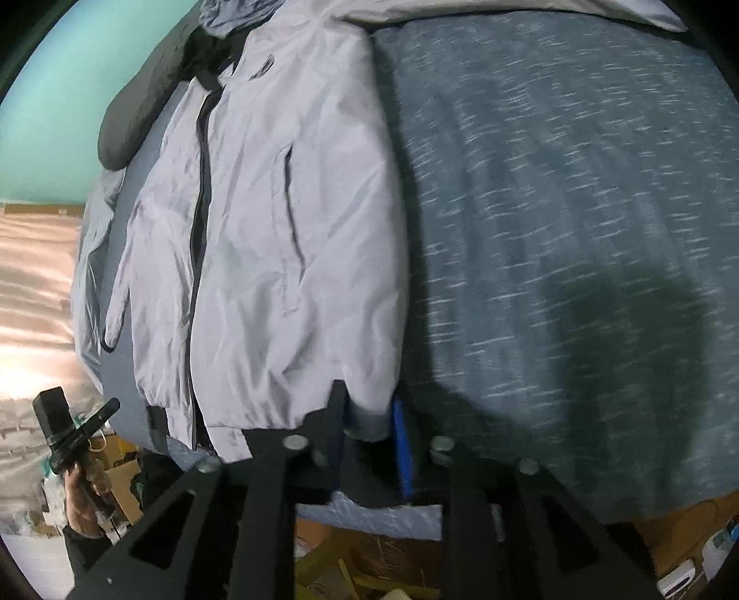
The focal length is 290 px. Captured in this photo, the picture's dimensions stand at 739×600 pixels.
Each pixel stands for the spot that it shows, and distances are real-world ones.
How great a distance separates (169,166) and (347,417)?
19.43 inches

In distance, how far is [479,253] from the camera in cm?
12.5

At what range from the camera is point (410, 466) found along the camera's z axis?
73mm

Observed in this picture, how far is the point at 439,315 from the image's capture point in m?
0.135

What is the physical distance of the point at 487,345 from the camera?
0.119m

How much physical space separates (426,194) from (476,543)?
157mm

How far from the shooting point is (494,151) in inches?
4.69

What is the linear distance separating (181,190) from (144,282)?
0.519ft

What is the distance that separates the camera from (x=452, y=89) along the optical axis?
0.137m

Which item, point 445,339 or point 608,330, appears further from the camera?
point 445,339

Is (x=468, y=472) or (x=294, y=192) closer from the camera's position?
(x=468, y=472)

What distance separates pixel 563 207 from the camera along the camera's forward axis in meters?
0.099

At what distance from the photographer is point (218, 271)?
207mm

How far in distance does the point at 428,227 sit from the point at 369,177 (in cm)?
4.1

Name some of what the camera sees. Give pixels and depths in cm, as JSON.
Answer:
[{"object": "jacket", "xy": [276, 254], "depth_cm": 17.9}]

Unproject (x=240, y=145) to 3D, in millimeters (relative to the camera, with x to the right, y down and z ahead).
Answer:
(-125, -167, 221)

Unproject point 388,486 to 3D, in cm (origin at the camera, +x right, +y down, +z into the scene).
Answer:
(1.0, 8.7, 12.5)

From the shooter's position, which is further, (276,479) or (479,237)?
(479,237)
